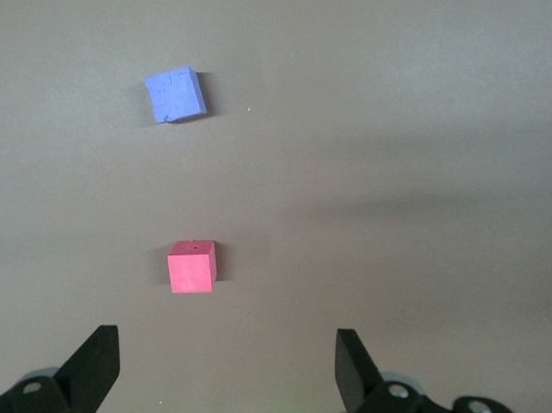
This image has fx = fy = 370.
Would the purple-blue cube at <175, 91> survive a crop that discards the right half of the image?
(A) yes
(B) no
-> A
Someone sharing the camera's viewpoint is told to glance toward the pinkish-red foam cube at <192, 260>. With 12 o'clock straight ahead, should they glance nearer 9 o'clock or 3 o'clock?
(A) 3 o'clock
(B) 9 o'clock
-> B
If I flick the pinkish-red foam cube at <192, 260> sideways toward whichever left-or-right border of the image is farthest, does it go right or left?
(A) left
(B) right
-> B
